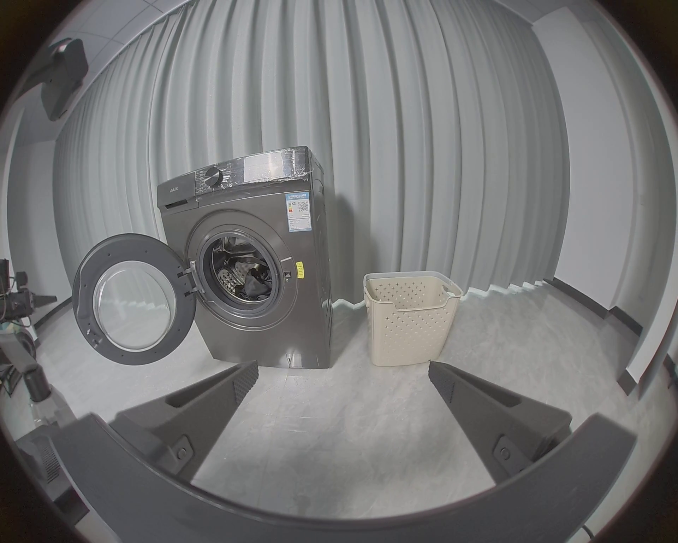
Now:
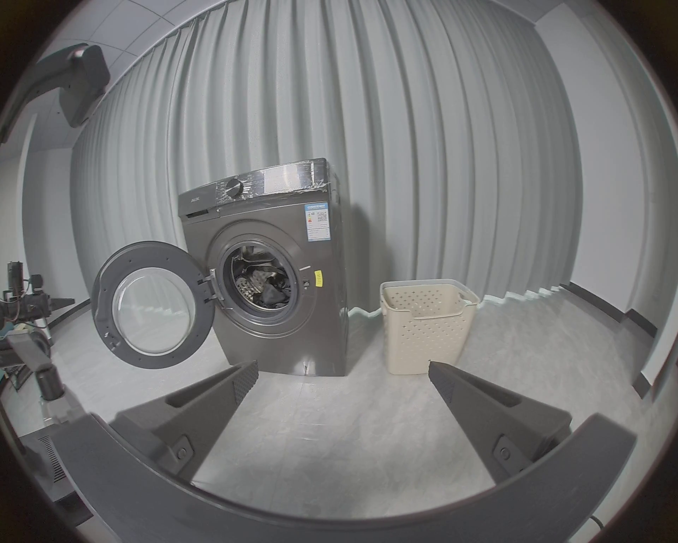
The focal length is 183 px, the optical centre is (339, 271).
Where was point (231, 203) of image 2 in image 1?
[210, 192]
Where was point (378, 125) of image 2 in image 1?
[365, 115]
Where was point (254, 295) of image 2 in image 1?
[237, 287]
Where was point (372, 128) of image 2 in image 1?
[359, 117]
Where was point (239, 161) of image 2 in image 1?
[222, 151]
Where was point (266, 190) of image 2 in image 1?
[246, 179]
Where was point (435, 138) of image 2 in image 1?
[423, 130]
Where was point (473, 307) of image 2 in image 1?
[456, 300]
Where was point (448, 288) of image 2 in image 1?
[432, 280]
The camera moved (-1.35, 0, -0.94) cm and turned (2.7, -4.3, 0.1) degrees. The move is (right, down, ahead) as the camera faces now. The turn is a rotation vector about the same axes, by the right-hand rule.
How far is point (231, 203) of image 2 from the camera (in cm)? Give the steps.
In image 1: (210, 192)
Lens distortion: too large to triangulate
Depth by eye ≈ 51.8 cm
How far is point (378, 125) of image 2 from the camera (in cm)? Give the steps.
In image 1: (365, 115)
Lens distortion: too large to triangulate
Depth by eye ≈ 85.4 cm
